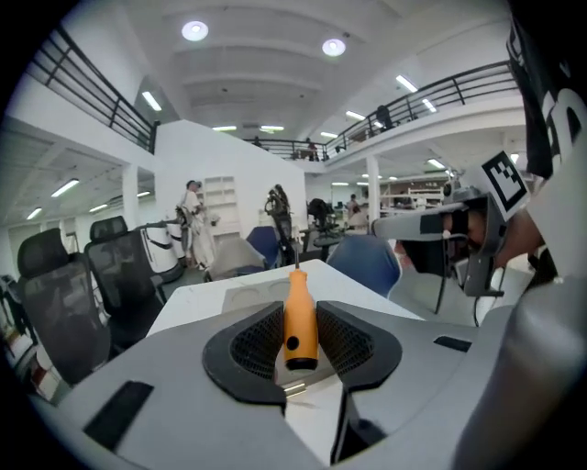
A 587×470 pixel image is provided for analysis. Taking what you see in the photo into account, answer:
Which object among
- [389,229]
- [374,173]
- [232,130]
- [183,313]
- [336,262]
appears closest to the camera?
[389,229]

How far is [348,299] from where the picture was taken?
38.5 cm

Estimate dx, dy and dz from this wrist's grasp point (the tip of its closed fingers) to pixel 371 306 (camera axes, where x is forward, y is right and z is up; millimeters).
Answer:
(228, 201, -151)

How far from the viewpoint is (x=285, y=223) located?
2.910 metres

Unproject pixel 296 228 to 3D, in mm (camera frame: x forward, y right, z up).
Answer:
(3363, -19, 138)

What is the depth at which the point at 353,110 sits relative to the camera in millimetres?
4531

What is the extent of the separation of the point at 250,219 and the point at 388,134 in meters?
4.000

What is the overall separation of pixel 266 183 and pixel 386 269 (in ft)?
10.765

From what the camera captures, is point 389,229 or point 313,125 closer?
point 389,229

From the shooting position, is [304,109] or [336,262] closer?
[336,262]

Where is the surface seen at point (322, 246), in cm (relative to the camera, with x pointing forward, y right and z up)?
(104.1, 18.9, -9.7)

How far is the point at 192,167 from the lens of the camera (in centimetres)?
255.6

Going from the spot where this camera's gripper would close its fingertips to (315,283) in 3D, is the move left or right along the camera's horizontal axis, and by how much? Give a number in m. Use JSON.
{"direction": "right", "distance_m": 0.058}

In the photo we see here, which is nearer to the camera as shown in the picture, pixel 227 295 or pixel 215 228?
pixel 227 295

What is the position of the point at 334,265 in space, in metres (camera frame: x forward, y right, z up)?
(0.820, 0.225, -0.196)

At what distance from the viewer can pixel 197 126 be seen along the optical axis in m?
2.431

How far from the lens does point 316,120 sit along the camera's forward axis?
5338 mm

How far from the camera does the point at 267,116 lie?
504.9cm

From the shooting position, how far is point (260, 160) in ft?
10.464

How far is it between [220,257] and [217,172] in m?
2.671

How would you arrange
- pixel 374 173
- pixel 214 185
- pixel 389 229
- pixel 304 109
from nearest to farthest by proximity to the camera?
pixel 389 229
pixel 214 185
pixel 374 173
pixel 304 109

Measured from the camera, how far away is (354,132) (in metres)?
3.817

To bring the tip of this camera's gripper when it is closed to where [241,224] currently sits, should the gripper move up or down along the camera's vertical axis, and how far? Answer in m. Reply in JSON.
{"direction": "up", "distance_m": 0.279}

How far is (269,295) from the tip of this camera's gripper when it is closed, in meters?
0.298

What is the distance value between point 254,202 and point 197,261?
1836 millimetres

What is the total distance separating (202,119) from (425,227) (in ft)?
25.640

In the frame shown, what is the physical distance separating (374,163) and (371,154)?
0.272 metres
